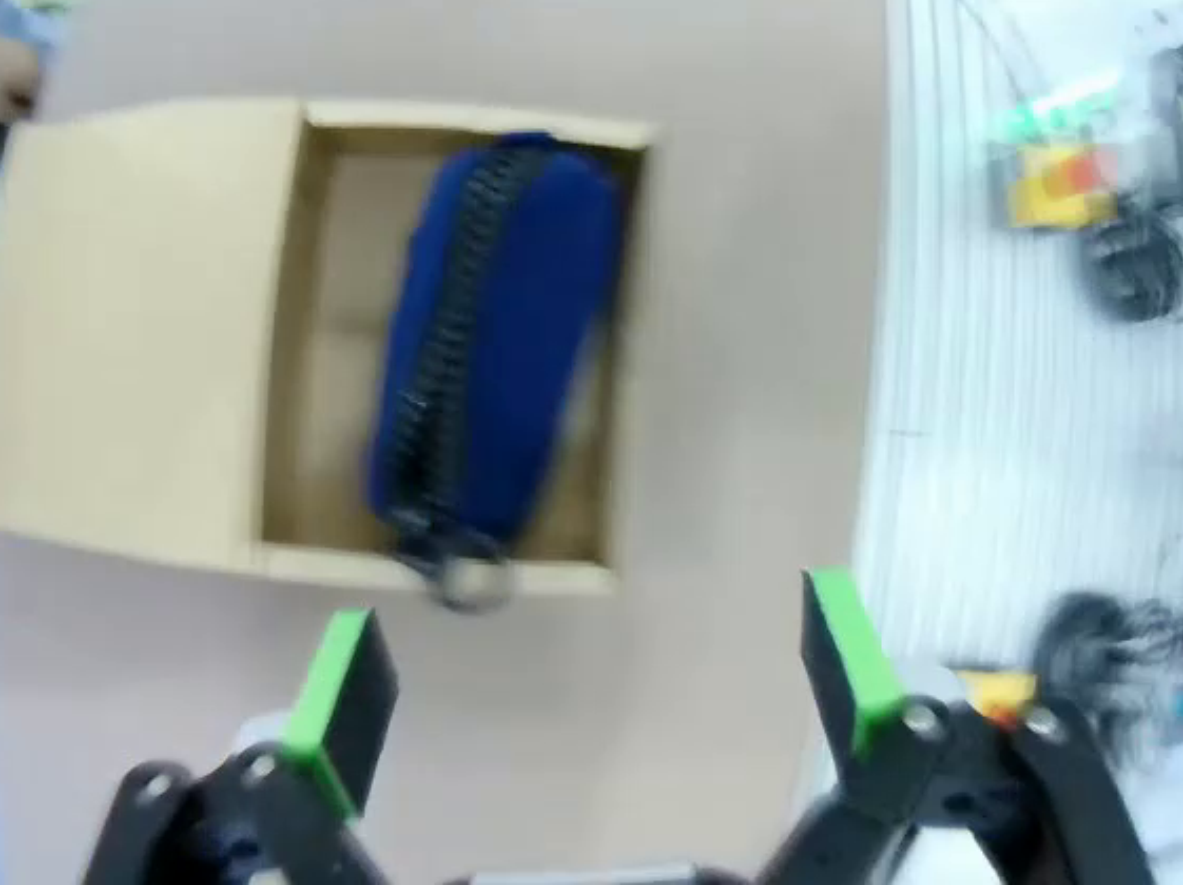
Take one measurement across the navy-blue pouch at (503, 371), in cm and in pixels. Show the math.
True size ≈ 9.7 cm
Endpoints: (390, 332), (565, 393)
Size in the image = √((565 - 390)² + (393 - 332)²) = 185 px
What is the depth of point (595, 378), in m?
0.459
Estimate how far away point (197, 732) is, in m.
0.414
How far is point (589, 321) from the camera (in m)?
0.400
